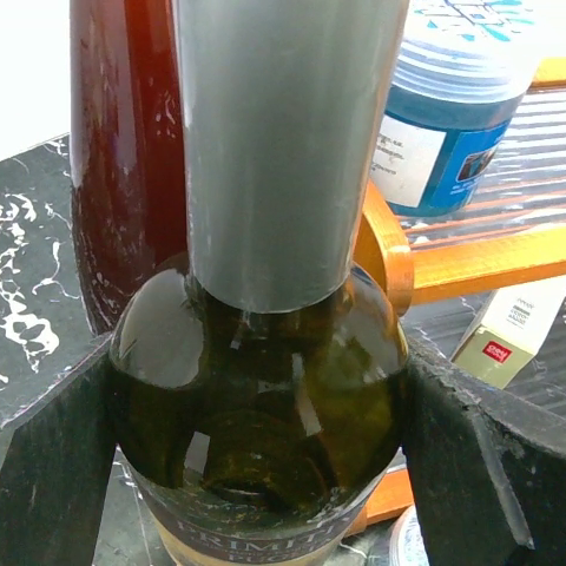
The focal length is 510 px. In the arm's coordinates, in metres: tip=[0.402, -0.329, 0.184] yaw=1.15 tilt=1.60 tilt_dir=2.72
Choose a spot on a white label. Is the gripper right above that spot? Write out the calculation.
White label: at (407, 150)
Spot straight below the gripper: (234, 523)
Offset right in the image ≈ 0.050 m
Offset up in the image ≈ 0.074 m
Image right, in the arm's axes = (cos(yaw), sin(yaw)) = (cos(1.15), sin(1.15)) = (0.408, 0.913)
Image up, in the arm's axes = (-sin(yaw), cos(yaw)) = (-0.913, 0.408)
Move = offset right × image right + offset up × image up = 0.050 × (0.408, 0.913) + 0.074 × (-0.913, 0.408) = (-0.047, 0.076) m
Goal = tip + move = (0.402, -0.329) + (-0.047, 0.076) = (0.355, -0.253) m
Distance to move = √((-0.047)² + 0.076²) = 0.089 m
Lined up (within 0.02 m)? 0.089 ≥ 0.02, so no
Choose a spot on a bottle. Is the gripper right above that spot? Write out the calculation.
Bottle: at (257, 354)
Spot straight below the gripper: (234, 523)
Offset right in the image ≈ -0.004 m
Offset up in the image ≈ -0.033 m, ignoring height (the point only appears above the landing spot because of the viewpoint)
Image right, in the arm's axes = (cos(yaw), sin(yaw)) = (cos(1.15), sin(1.15)) = (0.408, 0.913)
Image up, in the arm's axes = (-sin(yaw), cos(yaw)) = (-0.913, 0.408)
Move = offset right × image right + offset up × image up = -0.004 × (0.408, 0.913) + (-0.033) × (-0.913, 0.408) = (0.028, -0.017) m
Goal = tip + move = (0.402, -0.329) + (0.028, -0.017) = (0.430, -0.346) m
Distance to move = √(0.028² + (-0.017)²) = 0.033 m
Lined up (within 0.02 m)? 0.033 ≥ 0.02, so no
